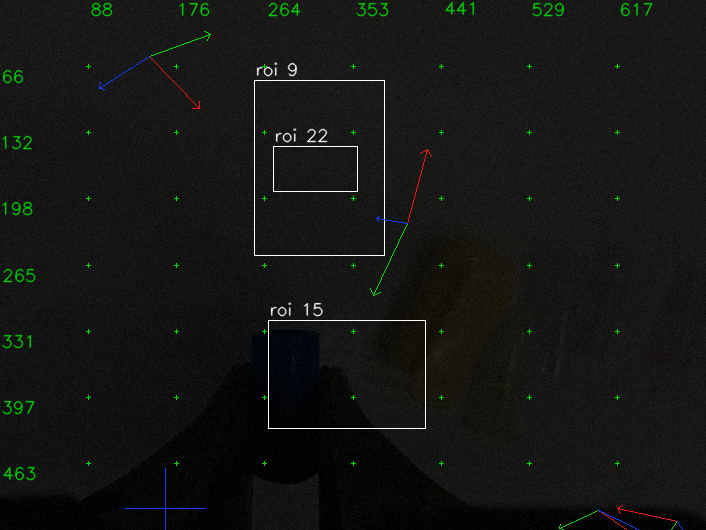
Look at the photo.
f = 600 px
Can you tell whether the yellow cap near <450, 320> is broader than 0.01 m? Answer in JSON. {"result": true}
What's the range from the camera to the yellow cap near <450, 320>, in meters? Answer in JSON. {"result_m": 0.156}
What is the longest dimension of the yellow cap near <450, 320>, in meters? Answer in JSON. {"result_m": 0.045}
